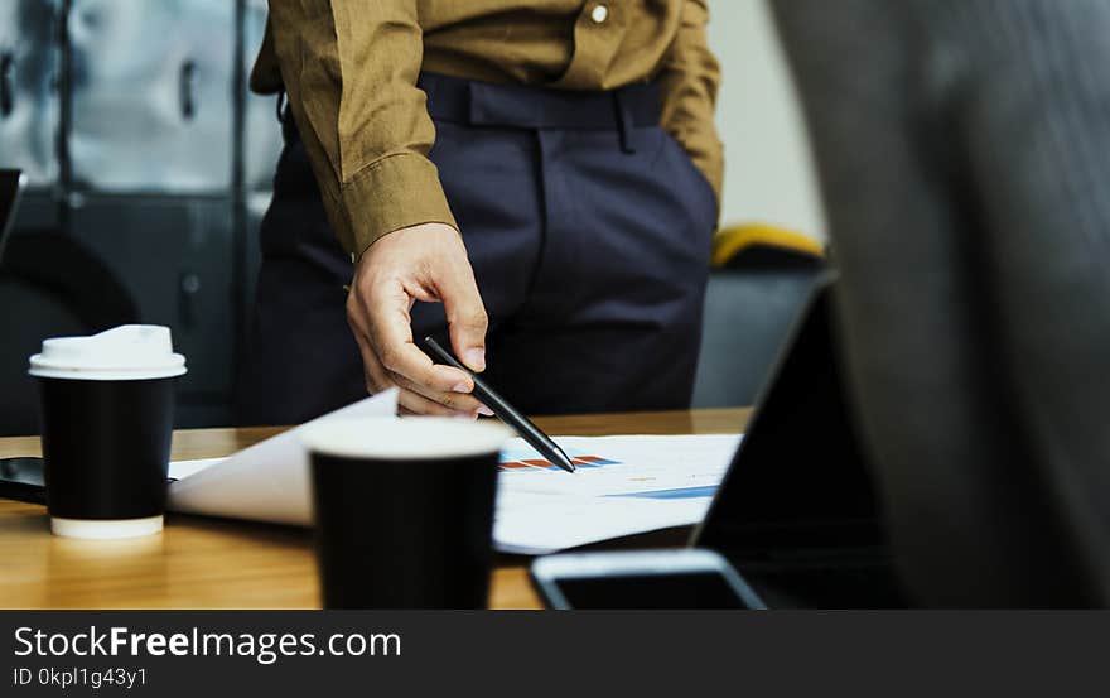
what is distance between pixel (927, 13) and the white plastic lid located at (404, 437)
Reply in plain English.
~25.0 centimetres
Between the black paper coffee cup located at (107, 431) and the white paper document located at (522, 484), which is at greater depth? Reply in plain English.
Probably the white paper document.
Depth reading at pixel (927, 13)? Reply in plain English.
The camera is 61.8 centimetres from pixel (927, 13).
